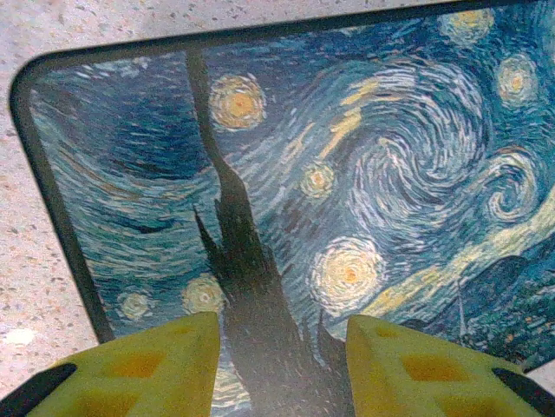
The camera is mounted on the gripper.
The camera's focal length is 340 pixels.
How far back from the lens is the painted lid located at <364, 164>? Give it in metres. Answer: around 0.121 m
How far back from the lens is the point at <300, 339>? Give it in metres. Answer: around 0.126 m
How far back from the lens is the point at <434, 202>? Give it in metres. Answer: around 0.133 m
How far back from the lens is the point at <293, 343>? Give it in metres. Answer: around 0.126 m
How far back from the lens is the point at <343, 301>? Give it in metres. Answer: around 0.129 m
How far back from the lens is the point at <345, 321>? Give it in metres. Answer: around 0.131 m
